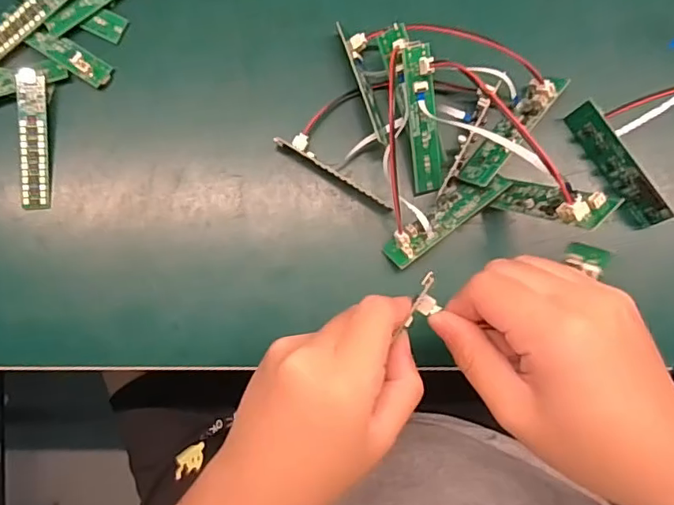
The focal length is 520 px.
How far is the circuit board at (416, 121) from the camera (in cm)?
30.7
